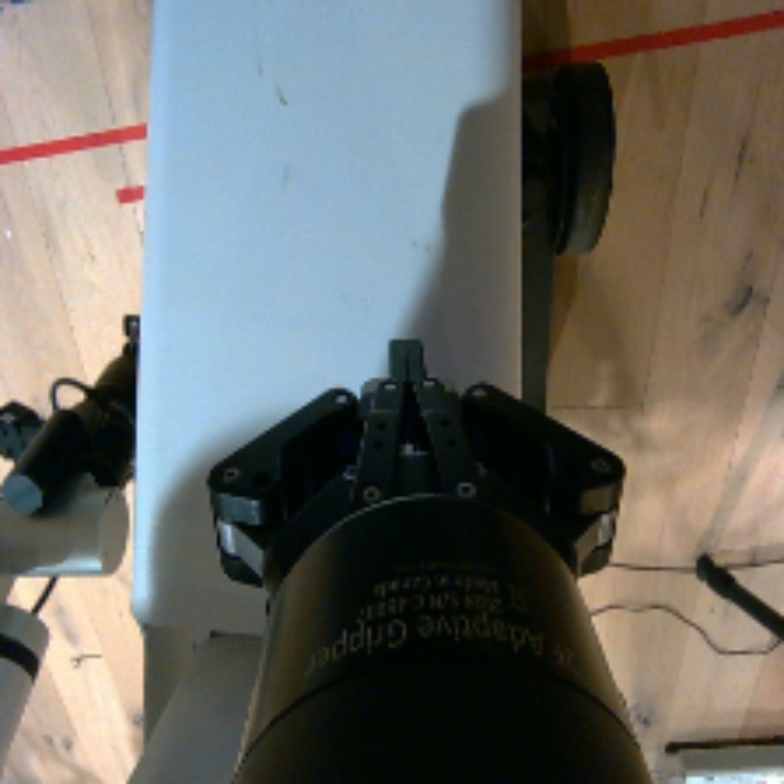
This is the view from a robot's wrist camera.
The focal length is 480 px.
Input: Give me the range from the camera to the black wheel. A rough figure will do. Don't use digits.
Output: fifty-one centimetres
Input: How wide does the hand have to open to take the black wheel? A rough figure will do. Don't use digits.
Output: six centimetres
